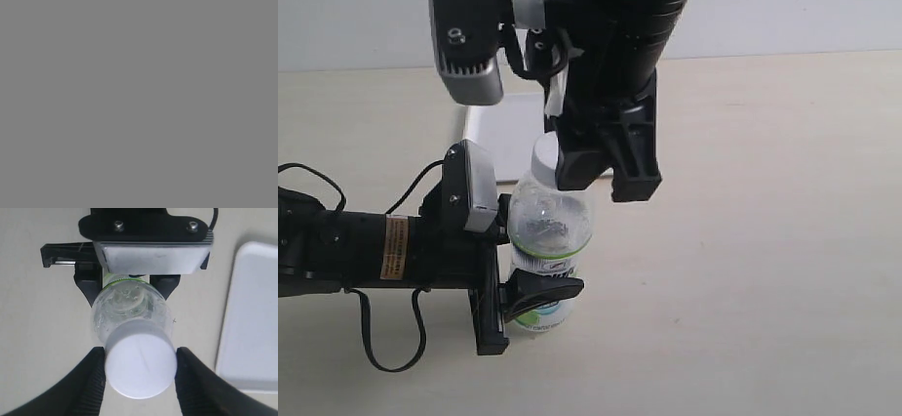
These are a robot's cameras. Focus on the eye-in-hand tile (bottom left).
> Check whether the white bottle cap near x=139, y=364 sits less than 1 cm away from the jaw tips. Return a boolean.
False
